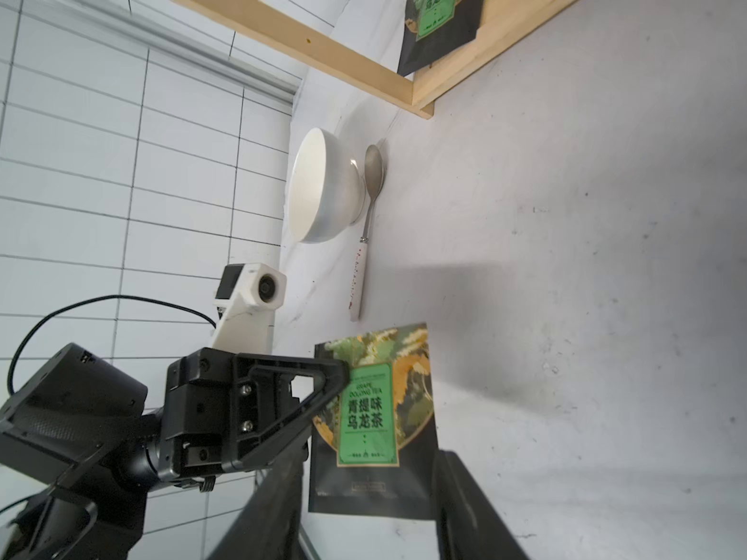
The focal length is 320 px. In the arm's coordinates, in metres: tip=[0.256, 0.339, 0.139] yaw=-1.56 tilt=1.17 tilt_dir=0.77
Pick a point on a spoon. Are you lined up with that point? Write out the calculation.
Spoon: at (364, 237)
Where the gripper would land if lowered vertically: (584, 436)
Offset right in the image ≈ -0.196 m
Offset up in the image ≈ 0.167 m
Image right, in the arm's axes = (cos(yaw), sin(yaw)) = (cos(-1.56), sin(-1.56)) = (0.011, -1.000)
Image up, in the arm's axes = (-sin(yaw), cos(yaw)) = (1.000, 0.011)
Move = offset right × image right + offset up × image up = -0.196 × (0.011, -1.000) + 0.167 × (1.000, 0.011) = (0.165, 0.198) m
Target = tip + move = (0.256, 0.339) + (0.165, 0.198) = (0.421, 0.537) m
Distance to move = √(0.165² + 0.198²) = 0.258 m
Lined up (within 0.02 m)? 0.258 ≥ 0.02, so no
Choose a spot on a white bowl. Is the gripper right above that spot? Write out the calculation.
White bowl: at (323, 189)
Where the gripper would land if lowered vertically: (584, 436)
Offset right in the image ≈ -0.175 m
Offset up in the image ≈ 0.193 m
Image right, in the arm's axes = (cos(yaw), sin(yaw)) = (cos(-1.56), sin(-1.56)) = (0.011, -1.000)
Image up, in the arm's axes = (-sin(yaw), cos(yaw)) = (1.000, 0.011)
Move = offset right × image right + offset up × image up = -0.175 × (0.011, -1.000) + 0.193 × (1.000, 0.011) = (0.191, 0.177) m
Target = tip + move = (0.256, 0.339) + (0.191, 0.177) = (0.447, 0.516) m
Distance to move = √(0.191² + 0.177²) = 0.260 m
Lined up (within 0.02 m)? 0.260 ≥ 0.02, so no
